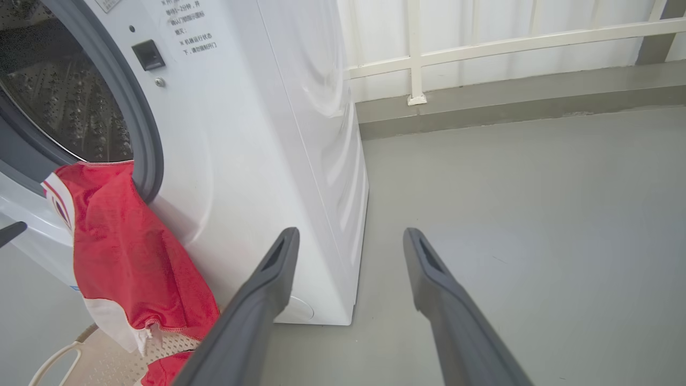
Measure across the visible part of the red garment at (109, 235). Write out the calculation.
Actual size: about 25.5 cm
Opposite edges: (67, 165), (168, 331)
Apparent size = sqrt((168 - 67)^2 + (331 - 165)^2) = 194 px
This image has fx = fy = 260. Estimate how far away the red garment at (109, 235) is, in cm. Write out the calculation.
Depth = focal length * actual size / apparent size = 260 * 25.5 / 194 = 34.2 cm
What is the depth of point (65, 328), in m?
0.567
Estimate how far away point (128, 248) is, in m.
0.297
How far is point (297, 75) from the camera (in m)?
0.273
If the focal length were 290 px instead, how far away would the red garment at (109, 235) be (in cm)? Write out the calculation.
Depth = focal length * actual size / apparent size = 290 * 25.5 / 194 = 38.1 cm
